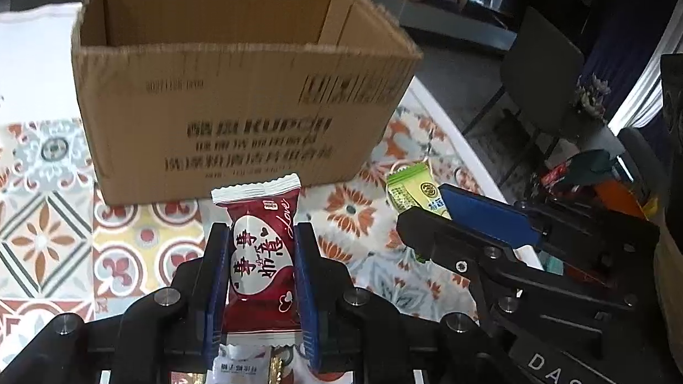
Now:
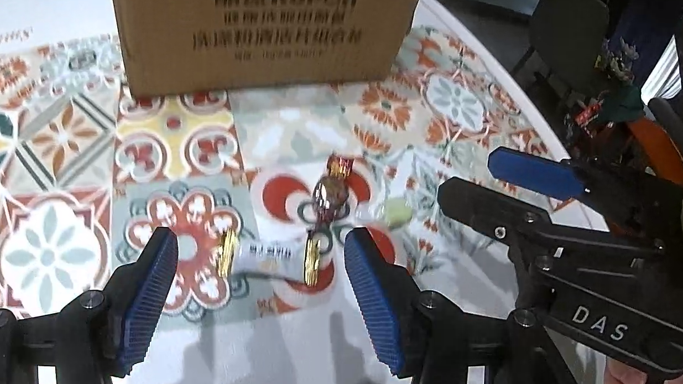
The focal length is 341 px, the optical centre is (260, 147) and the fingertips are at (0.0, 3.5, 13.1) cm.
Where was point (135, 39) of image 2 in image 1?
[107, 161]
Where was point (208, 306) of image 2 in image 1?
out of view
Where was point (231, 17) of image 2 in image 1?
[203, 146]
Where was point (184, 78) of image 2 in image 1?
[157, 191]
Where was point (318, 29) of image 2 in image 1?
[289, 150]
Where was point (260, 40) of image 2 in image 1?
[231, 162]
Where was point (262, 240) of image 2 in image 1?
[232, 359]
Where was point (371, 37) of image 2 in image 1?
[342, 150]
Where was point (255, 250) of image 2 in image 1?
[226, 368]
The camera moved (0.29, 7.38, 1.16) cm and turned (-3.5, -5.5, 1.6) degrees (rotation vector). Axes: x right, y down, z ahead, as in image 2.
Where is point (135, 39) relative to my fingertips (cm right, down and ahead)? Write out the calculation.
Match in image 1: (107, 161)
Lens distortion: too large to triangulate
Depth ≈ 21.3 cm
Right of the camera ≈ -8.6 cm
Down from the camera ≈ -7.4 cm
From the fingertips = (right, down, depth) - fingertips = (-8.6, -7.4, 21.3) - (0.0, 3.5, 13.1) = (-8.6, -10.9, 8.2) cm
Between the fingers? no
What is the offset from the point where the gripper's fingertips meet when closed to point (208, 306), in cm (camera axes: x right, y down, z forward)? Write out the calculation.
Match in image 1: out of view, so can't triangulate
Depth ≈ 17.1 cm
Right of the camera ≈ -2.9 cm
Down from the camera ≈ 8.7 cm
From the fingertips = (right, down, depth) - fingertips = (-2.9, 8.7, 17.1) - (0.0, 3.5, 13.1) = (-2.9, 5.2, 4.0) cm
Between the fingers? no
